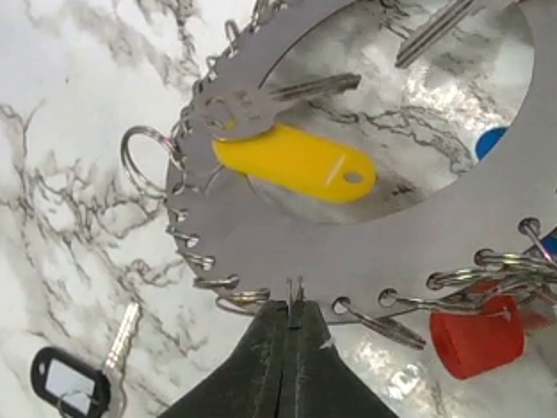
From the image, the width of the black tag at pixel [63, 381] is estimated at 0.9 inches.
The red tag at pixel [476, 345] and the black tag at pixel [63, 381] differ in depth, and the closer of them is the red tag.
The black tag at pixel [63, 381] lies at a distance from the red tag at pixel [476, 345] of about 7.6 inches.
